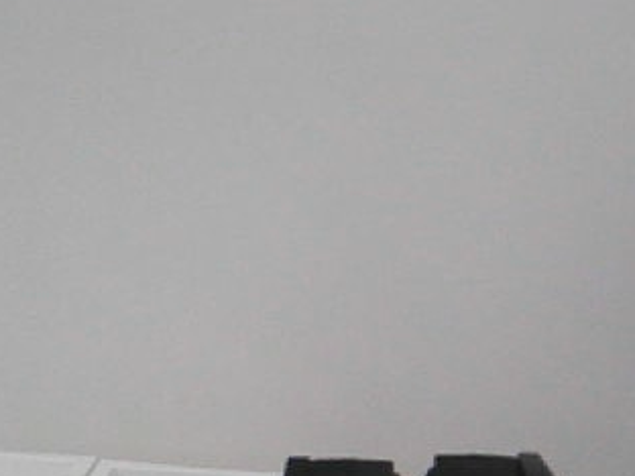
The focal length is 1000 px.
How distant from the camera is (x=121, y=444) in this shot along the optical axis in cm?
77.7

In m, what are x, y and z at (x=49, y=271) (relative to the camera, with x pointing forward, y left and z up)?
(0.755, 0.193, -0.025)

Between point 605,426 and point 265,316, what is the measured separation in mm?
270

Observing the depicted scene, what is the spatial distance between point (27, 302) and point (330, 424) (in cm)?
24.0

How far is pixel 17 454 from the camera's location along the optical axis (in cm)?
71.7

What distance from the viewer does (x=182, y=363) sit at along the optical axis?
761 mm

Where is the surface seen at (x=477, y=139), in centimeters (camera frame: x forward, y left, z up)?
(71.2, -11.4, 7.0)

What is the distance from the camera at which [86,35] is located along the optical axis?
2.361 ft

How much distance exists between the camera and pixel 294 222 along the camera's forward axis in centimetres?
73.3

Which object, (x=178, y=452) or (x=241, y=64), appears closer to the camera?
(x=241, y=64)

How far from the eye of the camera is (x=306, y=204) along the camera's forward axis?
73.0 cm

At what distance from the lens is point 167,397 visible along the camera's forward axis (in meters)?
0.767

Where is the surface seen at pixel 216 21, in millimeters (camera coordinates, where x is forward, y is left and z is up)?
(711, 69, 150)

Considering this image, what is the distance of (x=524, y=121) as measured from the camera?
70.7 cm

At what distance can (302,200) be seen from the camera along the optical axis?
0.730m

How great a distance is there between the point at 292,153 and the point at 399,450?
0.240 metres

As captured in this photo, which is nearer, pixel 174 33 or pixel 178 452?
pixel 174 33

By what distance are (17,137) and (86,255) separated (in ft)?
0.312

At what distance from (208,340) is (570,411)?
277 mm

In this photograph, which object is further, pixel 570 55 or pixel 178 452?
pixel 178 452

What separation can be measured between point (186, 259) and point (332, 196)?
0.383 feet
